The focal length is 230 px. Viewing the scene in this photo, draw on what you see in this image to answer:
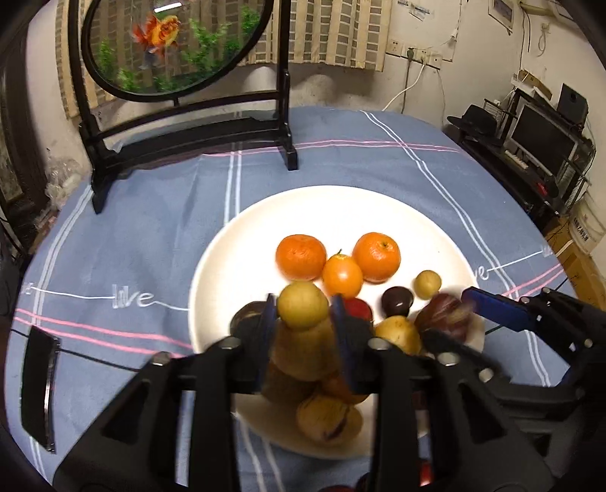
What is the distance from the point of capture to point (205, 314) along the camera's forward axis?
160 millimetres

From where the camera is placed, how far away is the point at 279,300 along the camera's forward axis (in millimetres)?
110

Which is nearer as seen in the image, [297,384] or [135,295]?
[297,384]

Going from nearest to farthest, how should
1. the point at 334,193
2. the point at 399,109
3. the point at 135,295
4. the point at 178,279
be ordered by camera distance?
the point at 135,295 → the point at 178,279 → the point at 334,193 → the point at 399,109

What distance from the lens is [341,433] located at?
9.3 cm

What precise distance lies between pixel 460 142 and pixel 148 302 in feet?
4.45

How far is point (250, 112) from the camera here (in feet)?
1.59

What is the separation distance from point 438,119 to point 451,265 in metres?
1.21

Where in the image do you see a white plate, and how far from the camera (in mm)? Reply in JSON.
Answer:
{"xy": [341, 212], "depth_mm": 252}

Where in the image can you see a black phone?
(40, 386)

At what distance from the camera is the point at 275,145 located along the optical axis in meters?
0.39

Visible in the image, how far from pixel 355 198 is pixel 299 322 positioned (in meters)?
0.18

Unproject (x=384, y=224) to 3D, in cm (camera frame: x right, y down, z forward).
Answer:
(9.0, -1.7, 24.5)

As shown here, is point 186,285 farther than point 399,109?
No

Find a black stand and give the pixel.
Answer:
(182, 49)

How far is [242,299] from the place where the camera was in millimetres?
189

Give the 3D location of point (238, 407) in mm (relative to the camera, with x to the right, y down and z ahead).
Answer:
(-41, 105, 114)

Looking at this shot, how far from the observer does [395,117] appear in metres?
0.50

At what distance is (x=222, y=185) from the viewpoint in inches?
12.13

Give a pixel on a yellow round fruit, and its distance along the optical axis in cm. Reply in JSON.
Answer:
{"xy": [303, 305], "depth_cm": 10.6}

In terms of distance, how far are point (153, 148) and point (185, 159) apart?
0.211 ft
